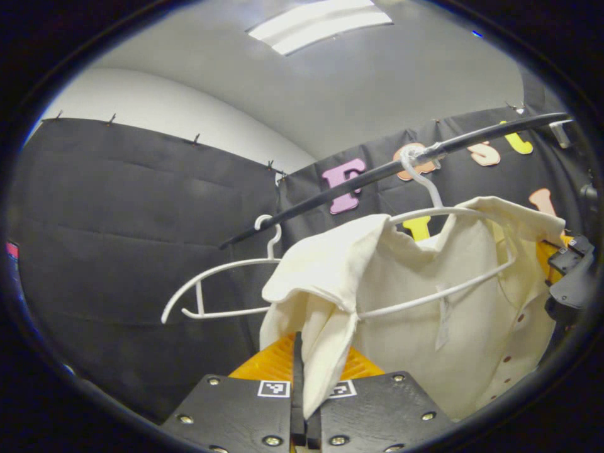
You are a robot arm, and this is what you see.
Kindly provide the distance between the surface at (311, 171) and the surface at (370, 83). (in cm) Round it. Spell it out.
One hundred sixty-two centimetres
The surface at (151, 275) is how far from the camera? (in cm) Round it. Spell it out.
Sixty-three centimetres
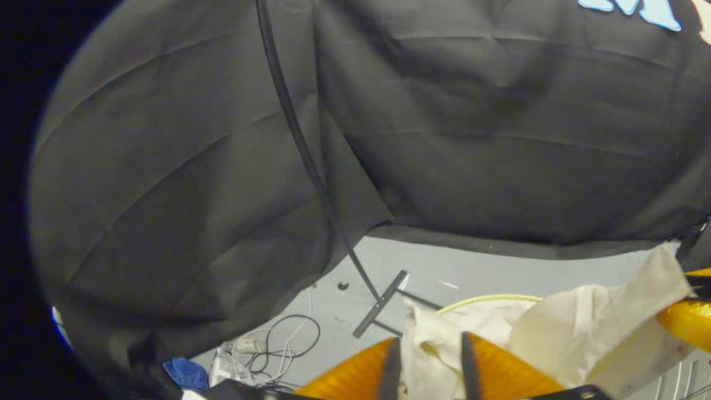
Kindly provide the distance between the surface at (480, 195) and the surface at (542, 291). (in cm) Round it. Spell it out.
Forty-seven centimetres
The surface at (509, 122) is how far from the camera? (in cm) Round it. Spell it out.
Sixty-seven centimetres
